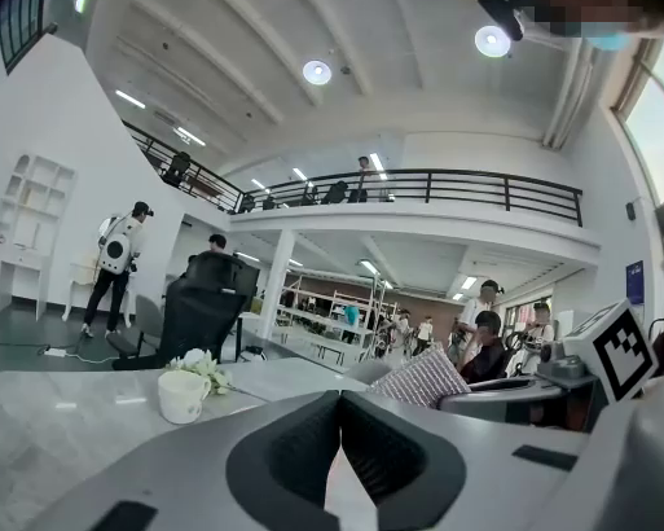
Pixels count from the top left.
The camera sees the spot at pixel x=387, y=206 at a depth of 2.96 m.
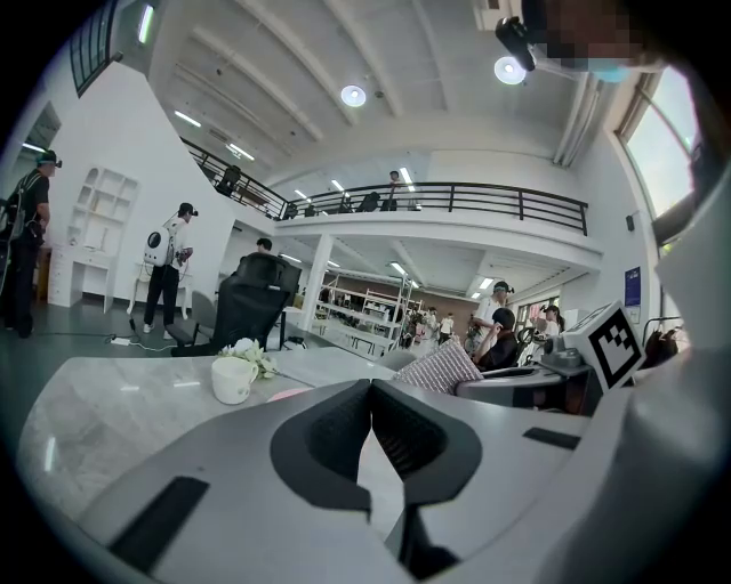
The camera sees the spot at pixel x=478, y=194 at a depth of 2.52 m.
